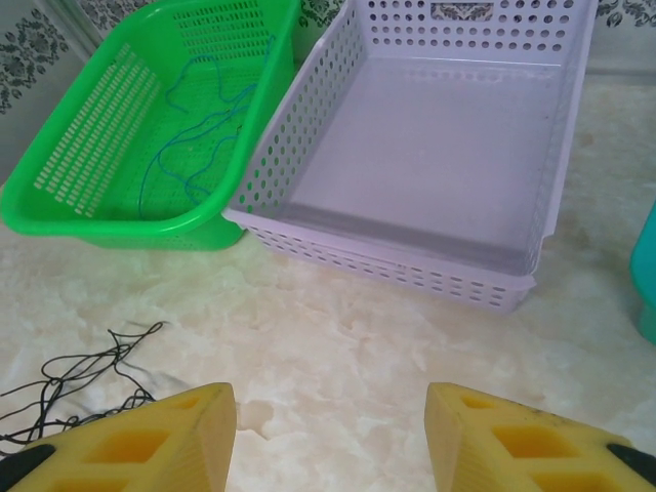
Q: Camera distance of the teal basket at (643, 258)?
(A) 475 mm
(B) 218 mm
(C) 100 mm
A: (B) 218 mm
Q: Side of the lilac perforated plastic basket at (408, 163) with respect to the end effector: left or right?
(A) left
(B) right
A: (B) right
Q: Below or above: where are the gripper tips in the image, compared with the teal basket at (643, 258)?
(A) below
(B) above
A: (A) below
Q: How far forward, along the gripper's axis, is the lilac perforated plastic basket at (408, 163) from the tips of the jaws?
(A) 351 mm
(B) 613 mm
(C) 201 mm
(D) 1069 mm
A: (A) 351 mm
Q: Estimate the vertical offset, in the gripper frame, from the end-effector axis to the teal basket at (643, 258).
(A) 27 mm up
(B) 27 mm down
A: (B) 27 mm down
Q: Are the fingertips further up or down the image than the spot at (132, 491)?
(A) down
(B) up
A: (B) up
